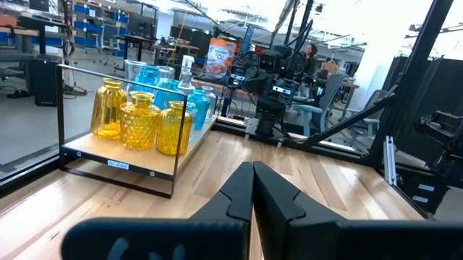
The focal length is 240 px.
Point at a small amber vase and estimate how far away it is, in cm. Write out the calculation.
Pixel: (110, 96)
Endpoints: (104, 138), (113, 79)
Size in pixels = √((113 − 104)² + (138 − 79)²) = 60 px
Real size ≈ 11.3 cm
Depth = focal length × real size / size in pixels = 240 × 11.3 / 60 = 45.2 cm
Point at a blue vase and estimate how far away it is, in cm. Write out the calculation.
Pixel: (197, 97)
Endpoints: (196, 90), (204, 121)
Size in pixels = √((204 − 196)² + (121 − 90)²) = 32 px
Real size ≈ 8.4 cm
Depth = focal length × real size / size in pixels = 240 × 8.4 / 32 = 63.0 cm
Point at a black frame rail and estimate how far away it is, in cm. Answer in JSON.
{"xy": [66, 152], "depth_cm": 38.9}
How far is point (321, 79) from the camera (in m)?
1.795
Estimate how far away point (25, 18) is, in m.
3.210
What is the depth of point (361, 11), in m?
3.829
